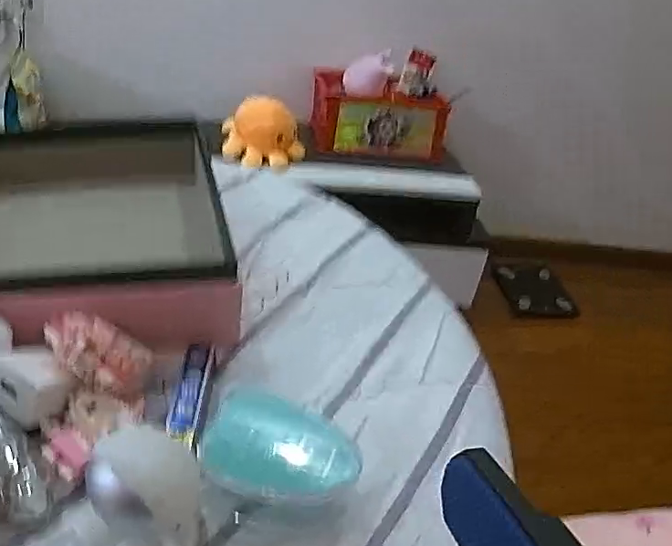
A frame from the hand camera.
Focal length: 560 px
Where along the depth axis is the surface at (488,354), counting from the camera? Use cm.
148.4
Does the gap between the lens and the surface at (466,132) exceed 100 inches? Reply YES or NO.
NO
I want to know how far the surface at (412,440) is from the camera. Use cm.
28.9
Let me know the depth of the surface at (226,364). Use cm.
31.5
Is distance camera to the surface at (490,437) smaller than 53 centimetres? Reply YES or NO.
YES
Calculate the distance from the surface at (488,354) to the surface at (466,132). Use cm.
65.8
